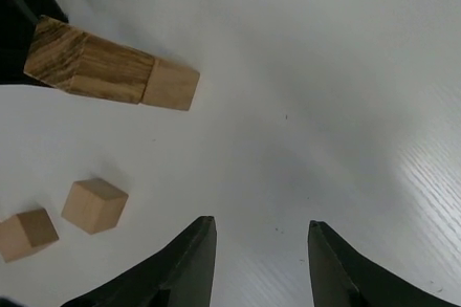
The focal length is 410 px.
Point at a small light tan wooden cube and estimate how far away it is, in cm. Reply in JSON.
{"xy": [94, 204], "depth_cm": 29.4}
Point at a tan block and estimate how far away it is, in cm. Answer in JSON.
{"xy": [26, 233], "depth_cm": 31.4}
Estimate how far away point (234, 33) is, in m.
0.29
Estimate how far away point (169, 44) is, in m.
0.30
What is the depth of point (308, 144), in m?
0.28
